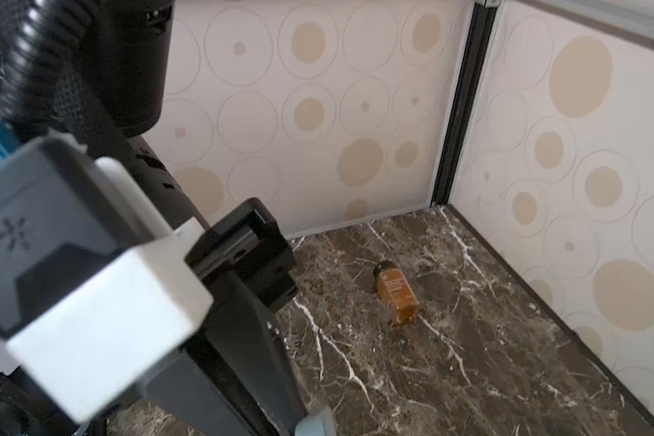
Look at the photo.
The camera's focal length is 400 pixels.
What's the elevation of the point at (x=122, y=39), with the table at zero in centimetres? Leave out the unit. 47
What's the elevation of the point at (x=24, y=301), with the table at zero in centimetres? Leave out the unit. 46
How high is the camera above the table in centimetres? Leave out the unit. 51
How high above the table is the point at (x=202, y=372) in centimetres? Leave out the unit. 38
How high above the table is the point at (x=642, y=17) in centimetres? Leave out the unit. 41
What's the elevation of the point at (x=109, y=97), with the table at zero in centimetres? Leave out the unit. 45
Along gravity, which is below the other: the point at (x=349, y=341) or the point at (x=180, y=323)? point at (x=349, y=341)
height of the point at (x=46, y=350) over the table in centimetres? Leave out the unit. 45
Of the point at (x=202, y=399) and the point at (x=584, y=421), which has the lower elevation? point at (x=584, y=421)
